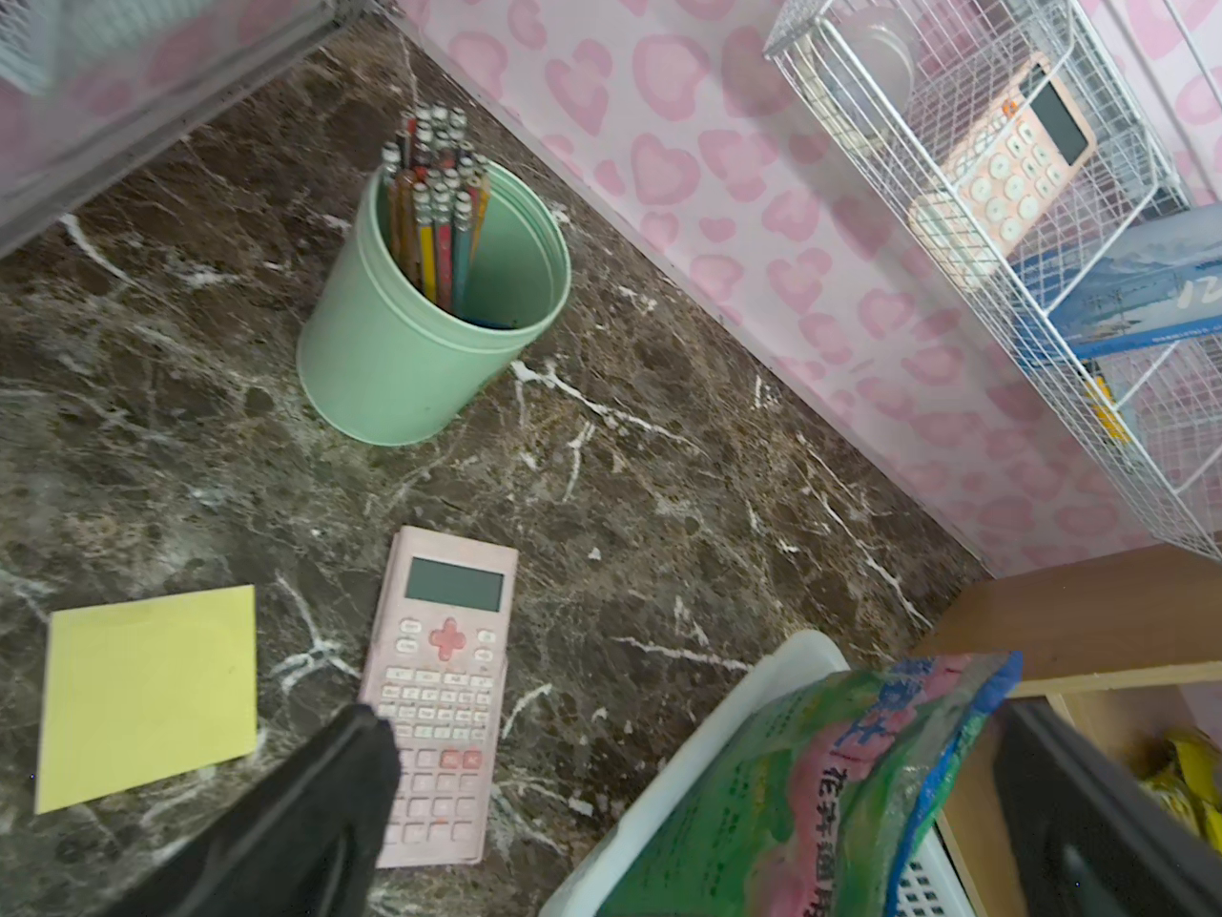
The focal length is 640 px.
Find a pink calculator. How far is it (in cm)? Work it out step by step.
Location: (434, 672)
Endpoints: (360, 693), (499, 709)
Span in the image = √((499 − 360)² + (709 − 693)²) = 140 px
Actual span ≈ 7.6 cm
Depth = focal length × actual span ÷ span in the image = 640 × 7.6 ÷ 140 = 34.7 cm
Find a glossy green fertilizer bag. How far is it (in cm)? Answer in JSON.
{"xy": [777, 855], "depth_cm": 28.5}
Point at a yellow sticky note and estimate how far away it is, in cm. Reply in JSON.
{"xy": [148, 668], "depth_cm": 29.7}
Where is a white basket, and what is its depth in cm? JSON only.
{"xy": [803, 659], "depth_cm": 43.3}
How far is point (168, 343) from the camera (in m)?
0.357
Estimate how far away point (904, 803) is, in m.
0.263
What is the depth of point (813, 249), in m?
0.638
